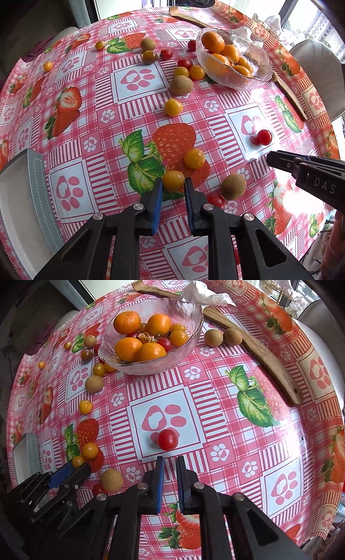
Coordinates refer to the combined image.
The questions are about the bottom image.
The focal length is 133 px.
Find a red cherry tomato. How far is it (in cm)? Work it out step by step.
Position in the image: (167, 440)
Opposite edges: (167, 428), (167, 451)
Apparent size = 451 - 428 = 23 px
Actual size ≈ 2.3 cm
Depth = focal length * actual size / apparent size = 133 * 2.3 / 23 = 13.3 cm
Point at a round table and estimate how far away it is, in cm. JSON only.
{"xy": [226, 388], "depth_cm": 13.6}
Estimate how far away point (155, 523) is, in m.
0.129
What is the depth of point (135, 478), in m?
0.141
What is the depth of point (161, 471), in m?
0.098
